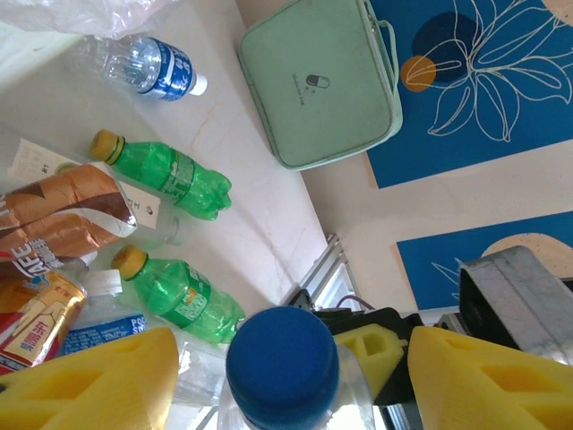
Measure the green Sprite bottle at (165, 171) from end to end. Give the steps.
Real span: about 16.1 cm
Opposite edges: (95, 134), (229, 206)
Span in the image = sqrt((229 - 95)^2 + (206 - 134)^2) = 152 px
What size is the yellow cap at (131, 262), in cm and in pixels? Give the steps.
Real span: about 2.6 cm
Opposite edges: (119, 250), (139, 270)
Span in the image = sqrt((139 - 119)^2 + (270 - 250)^2) = 28 px
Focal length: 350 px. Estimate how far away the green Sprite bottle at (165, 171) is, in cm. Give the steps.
Distance = focal length * real span / span in the image = 350 * 16.1 / 152 = 37.1 cm
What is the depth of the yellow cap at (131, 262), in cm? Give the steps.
Distance = focal length * real span / span in the image = 350 * 2.6 / 28 = 32.5 cm
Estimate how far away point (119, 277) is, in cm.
31.2
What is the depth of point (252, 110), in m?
0.623
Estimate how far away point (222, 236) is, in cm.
49.3
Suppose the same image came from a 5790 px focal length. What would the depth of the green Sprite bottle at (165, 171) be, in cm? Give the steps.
Distance = focal length * real span / span in the image = 5790 * 16.1 / 152 = 613.3 cm
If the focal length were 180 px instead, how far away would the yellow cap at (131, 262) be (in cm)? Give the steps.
Distance = focal length * real span / span in the image = 180 * 2.6 / 28 = 16.7 cm
